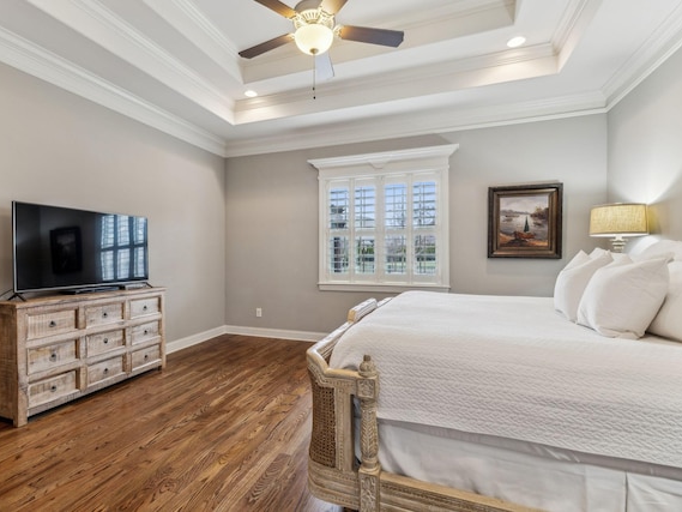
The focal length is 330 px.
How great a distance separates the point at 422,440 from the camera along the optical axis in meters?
1.40

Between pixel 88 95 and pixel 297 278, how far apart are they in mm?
2980

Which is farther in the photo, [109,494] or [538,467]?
[109,494]

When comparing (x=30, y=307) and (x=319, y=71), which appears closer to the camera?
(x=30, y=307)

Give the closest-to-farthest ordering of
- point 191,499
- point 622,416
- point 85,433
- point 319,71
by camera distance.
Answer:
point 622,416 → point 191,499 → point 85,433 → point 319,71

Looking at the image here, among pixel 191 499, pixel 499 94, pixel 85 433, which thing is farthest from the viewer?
pixel 499 94

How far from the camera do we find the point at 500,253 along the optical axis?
385 cm

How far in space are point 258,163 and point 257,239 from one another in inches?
42.9

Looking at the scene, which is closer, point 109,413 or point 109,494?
point 109,494

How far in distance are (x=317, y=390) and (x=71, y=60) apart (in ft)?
11.0

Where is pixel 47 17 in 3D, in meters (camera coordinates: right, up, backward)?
(-2.00, 1.62, -2.17)

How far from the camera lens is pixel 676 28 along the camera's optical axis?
2.44m

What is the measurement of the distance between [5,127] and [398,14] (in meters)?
3.31

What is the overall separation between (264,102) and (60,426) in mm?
3667

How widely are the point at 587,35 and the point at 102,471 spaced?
4.31m

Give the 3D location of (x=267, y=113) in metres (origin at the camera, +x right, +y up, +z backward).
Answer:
(-0.90, 1.73, -4.01)

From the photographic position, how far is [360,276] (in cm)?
438

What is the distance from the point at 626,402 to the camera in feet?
3.88

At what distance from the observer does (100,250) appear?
9.55 feet

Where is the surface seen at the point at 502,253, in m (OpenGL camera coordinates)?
(1.80, 0.03, -3.84)

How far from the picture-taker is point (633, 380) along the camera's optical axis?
1193 millimetres

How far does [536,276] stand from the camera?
3.76 m

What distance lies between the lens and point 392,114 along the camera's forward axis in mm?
3993
